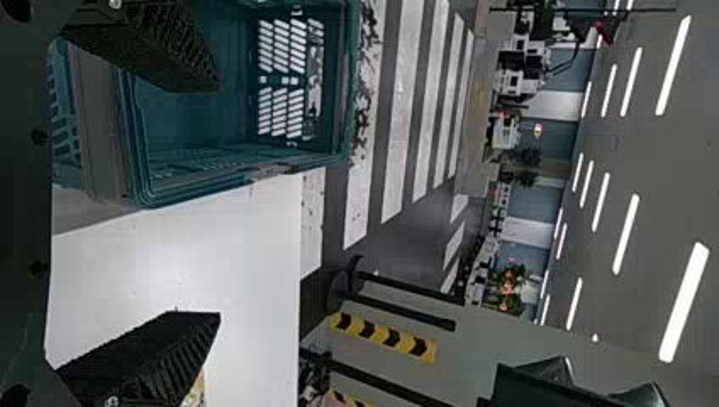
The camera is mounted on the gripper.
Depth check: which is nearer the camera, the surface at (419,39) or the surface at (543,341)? The surface at (543,341)
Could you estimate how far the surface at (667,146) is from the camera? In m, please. 4.57 metres
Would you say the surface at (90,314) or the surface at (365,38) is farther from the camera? The surface at (365,38)
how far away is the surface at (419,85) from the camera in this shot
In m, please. 3.66 metres
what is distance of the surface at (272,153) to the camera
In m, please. 0.45 metres
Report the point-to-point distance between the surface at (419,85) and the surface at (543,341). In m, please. 2.51 metres
